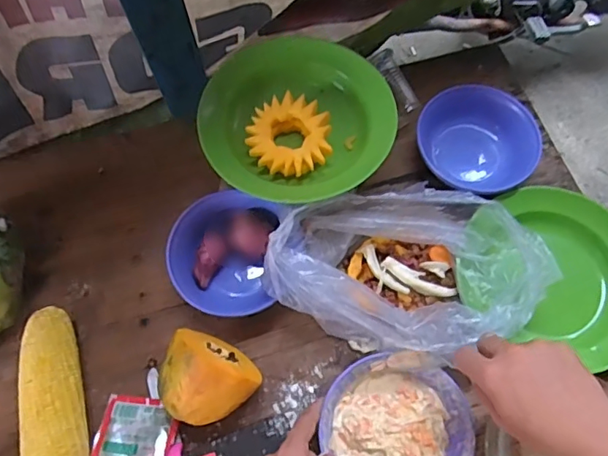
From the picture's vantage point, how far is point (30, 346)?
555mm

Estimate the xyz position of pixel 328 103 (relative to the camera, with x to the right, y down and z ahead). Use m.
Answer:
(0.030, -0.152, 0.645)

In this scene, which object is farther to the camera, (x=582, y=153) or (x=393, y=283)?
(x=582, y=153)

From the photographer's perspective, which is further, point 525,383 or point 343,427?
point 343,427

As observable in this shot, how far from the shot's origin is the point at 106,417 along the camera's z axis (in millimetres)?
564

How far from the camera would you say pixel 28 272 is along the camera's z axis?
642 millimetres

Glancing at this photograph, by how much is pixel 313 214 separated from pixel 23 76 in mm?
518

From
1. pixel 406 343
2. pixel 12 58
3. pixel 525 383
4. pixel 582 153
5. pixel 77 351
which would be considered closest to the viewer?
pixel 525 383

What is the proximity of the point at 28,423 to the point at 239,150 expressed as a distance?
35.0cm

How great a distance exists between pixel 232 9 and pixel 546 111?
64.40 inches

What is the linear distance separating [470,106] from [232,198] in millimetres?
347

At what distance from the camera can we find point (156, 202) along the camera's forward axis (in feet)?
2.272

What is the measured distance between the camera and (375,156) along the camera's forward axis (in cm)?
57.8

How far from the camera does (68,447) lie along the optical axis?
20.16 inches

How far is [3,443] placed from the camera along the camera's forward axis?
0.577 meters

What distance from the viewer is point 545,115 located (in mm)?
2040

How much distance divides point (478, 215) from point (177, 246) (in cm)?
35.3

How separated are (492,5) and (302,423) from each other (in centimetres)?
159.6

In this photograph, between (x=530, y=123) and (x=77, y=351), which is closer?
(x=77, y=351)

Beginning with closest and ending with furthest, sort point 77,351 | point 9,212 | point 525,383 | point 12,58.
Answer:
1. point 525,383
2. point 77,351
3. point 9,212
4. point 12,58

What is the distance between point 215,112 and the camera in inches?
23.65

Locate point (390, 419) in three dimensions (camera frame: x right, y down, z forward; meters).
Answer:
(0.089, 0.196, 0.542)

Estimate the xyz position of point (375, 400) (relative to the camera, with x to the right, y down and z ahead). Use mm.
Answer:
(75, 181, 558)
